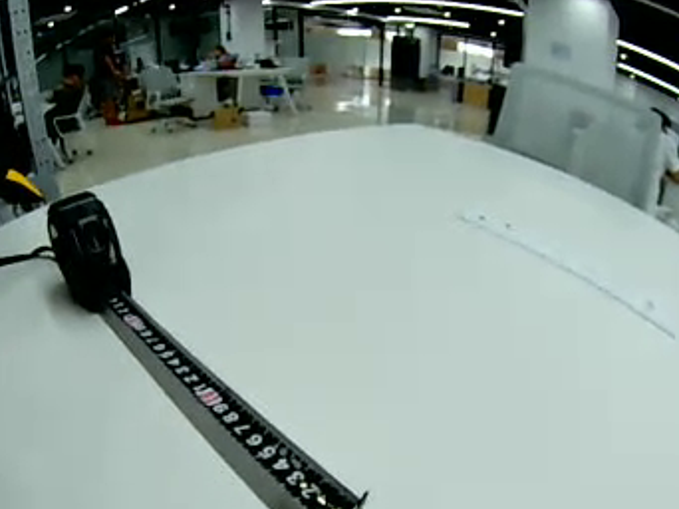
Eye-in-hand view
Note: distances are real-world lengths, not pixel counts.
Input: The spot at (235,364) is how far from the spot at (173,285)? A rough figure will do. Say it as you would aloud.
Output: Five inches.
Input: Which is the closer of the two, the spot at (465,352) or the blade at (221,418)?
Output: The blade at (221,418).
Input: Given the spot at (544,203) and the spot at (94,496), return the one closer to the camera.
Output: The spot at (94,496).
Input: What's the camera's distance to the spot at (26,339)? A rough figure will do. Say it as you would aloud.
Output: Ten inches.
Input: Which of the spot at (173,285) or the spot at (298,327) is the shorter distance from the camera?
Output: The spot at (298,327).
Input: If you stretched a string from the spot at (298,327) straight to the blade at (221,418), how long would it be? A rough figure will do. Say it as you would aloud.
Output: Four inches.
